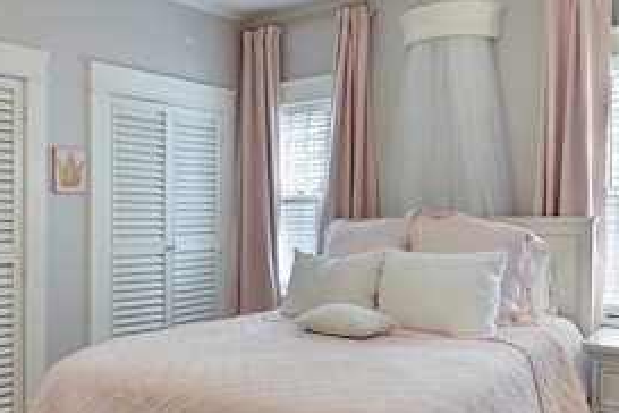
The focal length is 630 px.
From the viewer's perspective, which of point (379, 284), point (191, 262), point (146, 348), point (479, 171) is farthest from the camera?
point (191, 262)

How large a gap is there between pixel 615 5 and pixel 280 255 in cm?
244

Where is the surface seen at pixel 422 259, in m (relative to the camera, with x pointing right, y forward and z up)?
(0.50, 2.85, -0.24)

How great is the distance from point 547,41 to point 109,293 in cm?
277

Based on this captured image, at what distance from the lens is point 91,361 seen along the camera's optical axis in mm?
2158

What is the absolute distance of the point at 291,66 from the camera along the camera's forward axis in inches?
175

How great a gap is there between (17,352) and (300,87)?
2438 mm

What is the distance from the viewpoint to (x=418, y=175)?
12.1ft

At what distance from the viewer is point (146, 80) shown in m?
3.87

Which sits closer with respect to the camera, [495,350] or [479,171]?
[495,350]

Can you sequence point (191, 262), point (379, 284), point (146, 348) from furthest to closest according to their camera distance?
1. point (191, 262)
2. point (379, 284)
3. point (146, 348)

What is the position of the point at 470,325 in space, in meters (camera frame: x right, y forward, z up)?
(0.65, 2.60, -0.49)

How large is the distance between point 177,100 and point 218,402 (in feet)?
8.73

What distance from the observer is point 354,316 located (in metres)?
2.57

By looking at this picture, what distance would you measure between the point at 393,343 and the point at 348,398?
728mm

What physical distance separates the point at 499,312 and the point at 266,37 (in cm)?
255

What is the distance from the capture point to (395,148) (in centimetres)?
388

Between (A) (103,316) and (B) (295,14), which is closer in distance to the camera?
(A) (103,316)

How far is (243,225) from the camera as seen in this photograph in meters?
4.37

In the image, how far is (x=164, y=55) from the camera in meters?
4.04

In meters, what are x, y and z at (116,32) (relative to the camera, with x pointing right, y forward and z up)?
(-1.16, 3.77, 1.03)

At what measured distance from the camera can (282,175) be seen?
4.46 m

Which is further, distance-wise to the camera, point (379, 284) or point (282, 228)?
point (282, 228)
